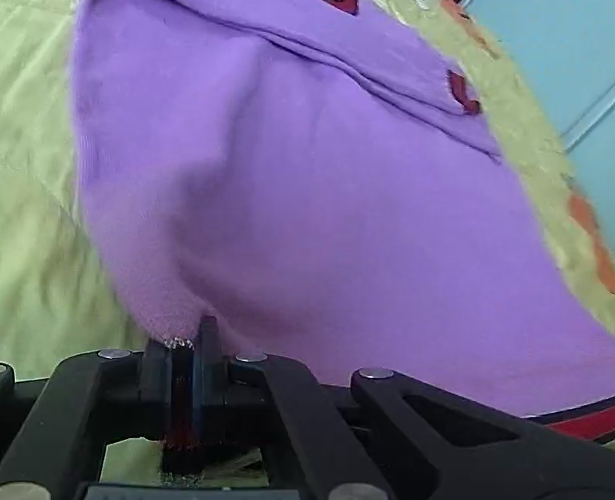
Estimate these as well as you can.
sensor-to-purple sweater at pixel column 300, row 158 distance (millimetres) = 363
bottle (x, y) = Bottle not visible.
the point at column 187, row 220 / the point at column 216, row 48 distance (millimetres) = 175
